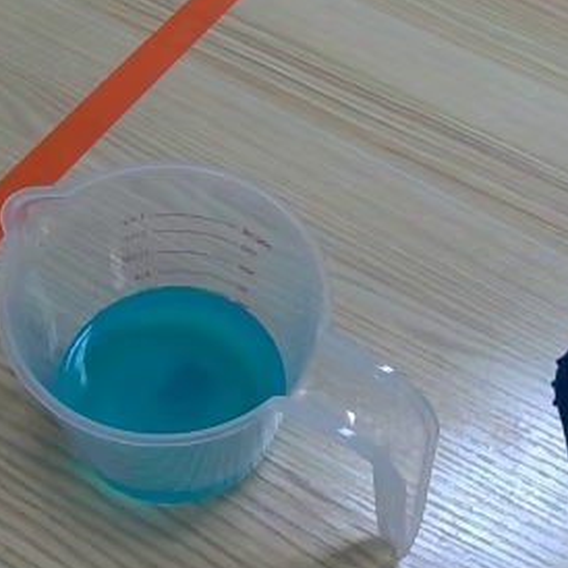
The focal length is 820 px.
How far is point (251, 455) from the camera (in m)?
0.277
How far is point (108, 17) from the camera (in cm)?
40.6
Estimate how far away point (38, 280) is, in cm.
24.3
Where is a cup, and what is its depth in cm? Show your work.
Pixel: (121, 233)
Endpoints: (182, 499), (252, 184)
Apparent size = sqrt((252 - 182)^2 + (499 - 184)^2) = 323 px
Physical size: about 10.8 cm
Depth = focal length * physical size / apparent size = 820 * 10.8 / 323 = 27.4 cm
